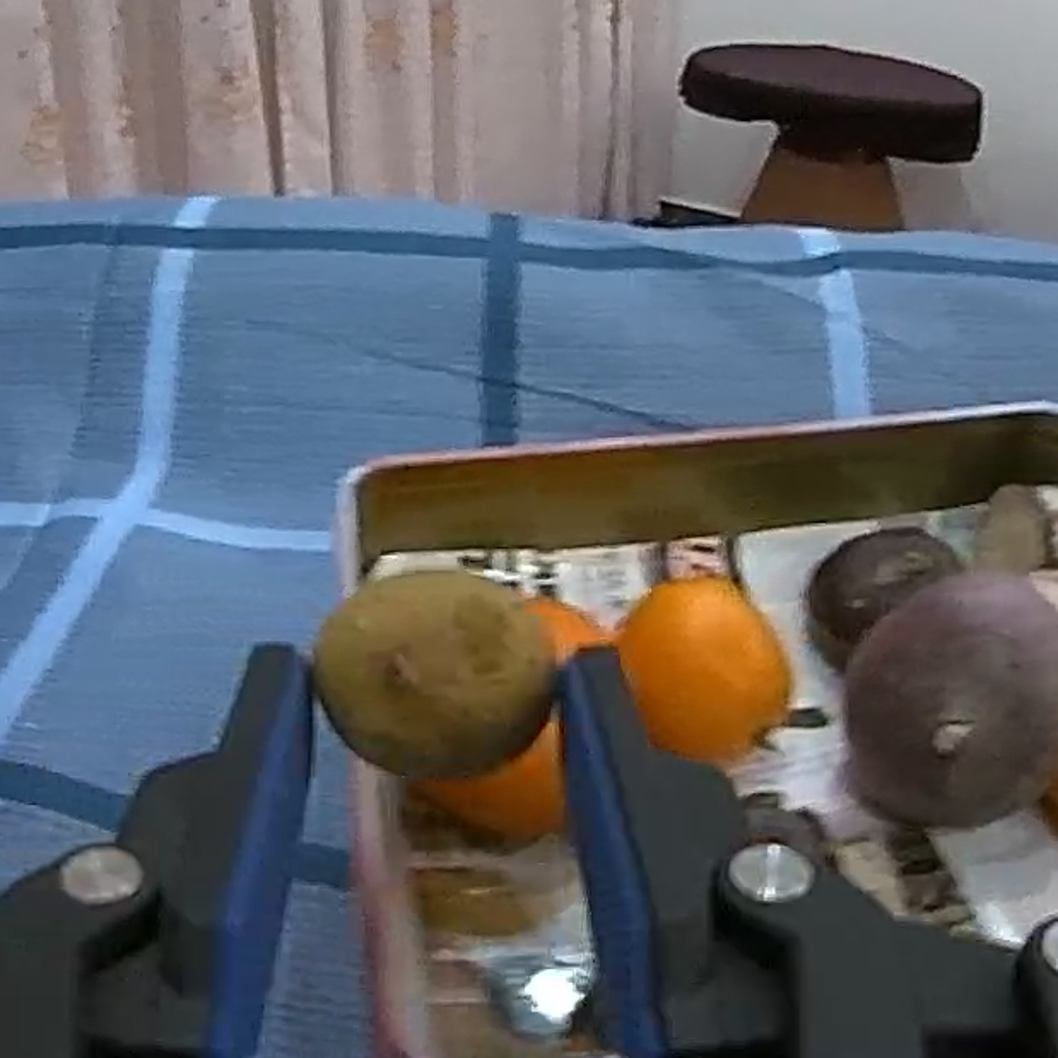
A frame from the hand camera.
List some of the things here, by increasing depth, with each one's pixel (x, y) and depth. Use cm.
- orange fruit: [522, 799]; 18.5 cm
- orange fruit: [708, 674]; 19.9 cm
- dark round stool: [841, 117]; 179.8 cm

